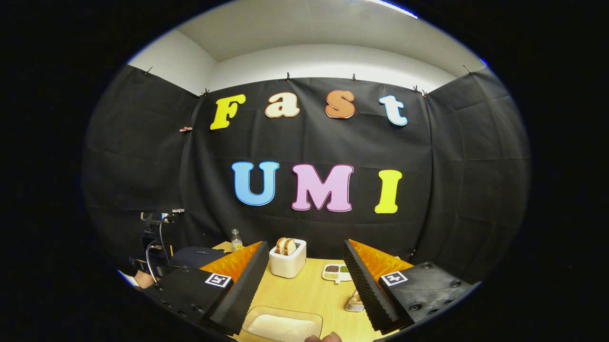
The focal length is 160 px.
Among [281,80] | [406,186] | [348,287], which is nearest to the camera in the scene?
[348,287]

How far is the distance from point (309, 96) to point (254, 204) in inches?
35.48

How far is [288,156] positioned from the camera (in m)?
0.918

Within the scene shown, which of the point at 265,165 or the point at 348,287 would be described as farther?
the point at 265,165

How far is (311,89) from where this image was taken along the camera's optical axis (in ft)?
3.086

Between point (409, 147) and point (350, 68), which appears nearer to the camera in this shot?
point (409, 147)

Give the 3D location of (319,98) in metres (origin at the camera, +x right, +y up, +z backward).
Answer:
(0.093, 0.596, -0.933)

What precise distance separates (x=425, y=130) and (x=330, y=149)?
787 mm

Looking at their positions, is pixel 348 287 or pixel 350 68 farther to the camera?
pixel 350 68

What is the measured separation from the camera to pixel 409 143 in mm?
860

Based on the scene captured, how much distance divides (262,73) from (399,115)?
3.763 feet

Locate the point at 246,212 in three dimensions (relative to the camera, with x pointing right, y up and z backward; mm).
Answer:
(-391, -279, -934)

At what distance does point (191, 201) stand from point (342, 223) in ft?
3.433

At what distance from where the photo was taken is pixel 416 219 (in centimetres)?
81.0

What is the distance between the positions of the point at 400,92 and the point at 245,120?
4.099ft

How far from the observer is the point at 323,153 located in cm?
90.2

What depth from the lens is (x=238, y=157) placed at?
0.943 metres

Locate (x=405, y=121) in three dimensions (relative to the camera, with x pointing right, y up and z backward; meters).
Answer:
(0.721, 0.436, -0.878)

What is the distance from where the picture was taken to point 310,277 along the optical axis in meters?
0.569

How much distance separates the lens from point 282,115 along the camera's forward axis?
0.941 meters

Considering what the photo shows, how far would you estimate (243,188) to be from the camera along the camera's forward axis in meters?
0.935

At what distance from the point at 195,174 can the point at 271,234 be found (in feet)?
2.329

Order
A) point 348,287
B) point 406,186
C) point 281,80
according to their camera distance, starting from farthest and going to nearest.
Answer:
point 281,80, point 406,186, point 348,287
